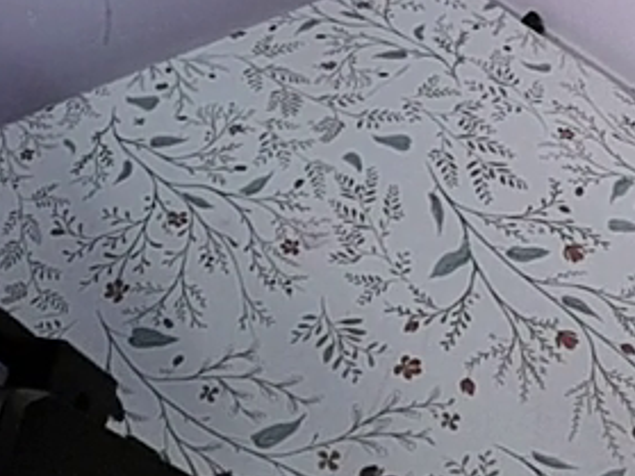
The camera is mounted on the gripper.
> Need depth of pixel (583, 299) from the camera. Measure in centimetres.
Roughly 51 centimetres.
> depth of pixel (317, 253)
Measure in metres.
Its depth is about 0.55 metres.
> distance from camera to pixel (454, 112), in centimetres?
Close to 64 centimetres.
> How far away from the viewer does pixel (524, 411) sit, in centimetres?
Roughly 46 centimetres from the viewpoint.
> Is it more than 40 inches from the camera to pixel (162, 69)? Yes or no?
No.
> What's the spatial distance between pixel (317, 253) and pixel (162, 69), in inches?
About 11 inches apart.
